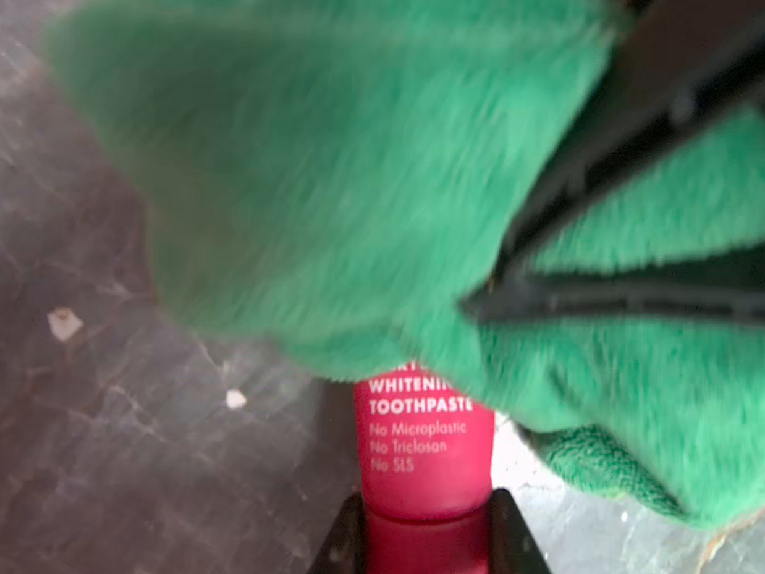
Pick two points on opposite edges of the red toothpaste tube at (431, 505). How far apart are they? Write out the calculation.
Actual size ~ 2.4 cm
Edges: (366, 509), (486, 503)
Apparent size = sqrt((486 - 366)**2 + (509 - 503)**2) = 120 px
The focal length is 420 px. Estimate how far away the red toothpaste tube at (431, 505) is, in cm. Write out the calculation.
Depth = focal length * actual size / apparent size = 420 * 2.4 / 120 = 8.4 cm
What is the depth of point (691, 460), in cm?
7.7
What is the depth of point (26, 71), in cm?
10.3
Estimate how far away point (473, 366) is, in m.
0.082
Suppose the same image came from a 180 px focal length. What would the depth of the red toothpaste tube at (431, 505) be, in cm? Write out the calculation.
Depth = focal length * actual size / apparent size = 180 * 2.4 / 120 = 3.6 cm
